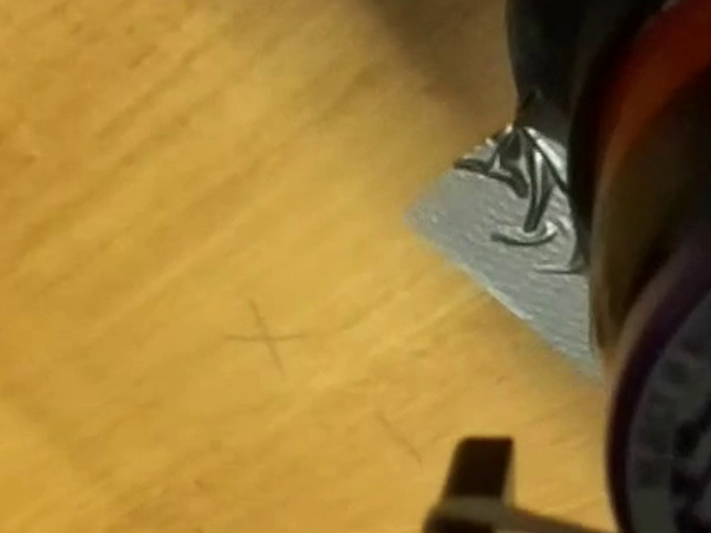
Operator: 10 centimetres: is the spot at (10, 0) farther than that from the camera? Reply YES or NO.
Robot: YES
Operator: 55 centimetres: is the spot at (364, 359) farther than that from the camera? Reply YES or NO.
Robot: NO
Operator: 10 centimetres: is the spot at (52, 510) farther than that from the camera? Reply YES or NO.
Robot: YES
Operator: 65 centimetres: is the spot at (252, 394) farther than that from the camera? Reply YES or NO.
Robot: NO
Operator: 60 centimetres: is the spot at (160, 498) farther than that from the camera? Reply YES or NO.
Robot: NO
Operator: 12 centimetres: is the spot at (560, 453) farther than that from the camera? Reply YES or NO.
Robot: YES
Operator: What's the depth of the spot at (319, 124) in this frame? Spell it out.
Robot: twenty-five centimetres
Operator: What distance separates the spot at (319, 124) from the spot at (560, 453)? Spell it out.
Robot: ten centimetres
